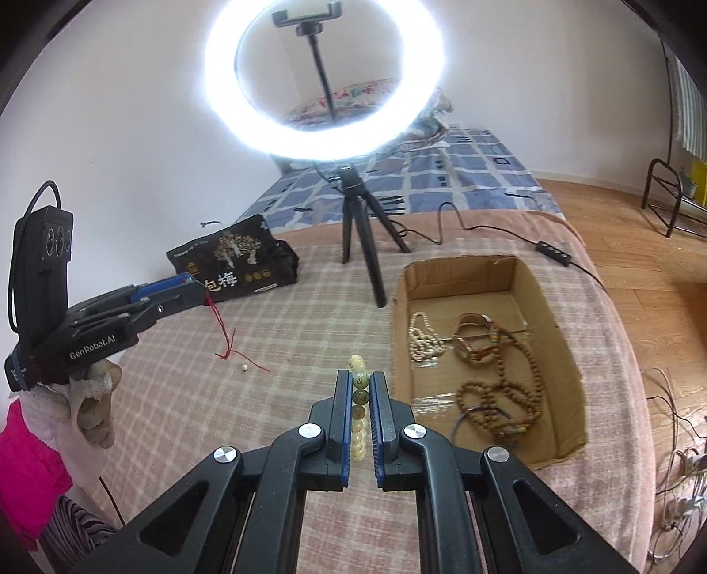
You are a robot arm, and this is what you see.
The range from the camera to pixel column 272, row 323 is 42.4 centimetres.
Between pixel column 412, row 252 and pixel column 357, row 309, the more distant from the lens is pixel column 412, row 252.
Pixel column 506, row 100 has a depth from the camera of 99.6 centimetres.
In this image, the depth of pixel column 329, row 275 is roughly 47.4 centimetres.
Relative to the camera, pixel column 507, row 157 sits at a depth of 77.5 centimetres.
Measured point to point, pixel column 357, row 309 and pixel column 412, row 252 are 15.4 centimetres apart.
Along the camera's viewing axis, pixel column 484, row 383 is 25.7 centimetres out.
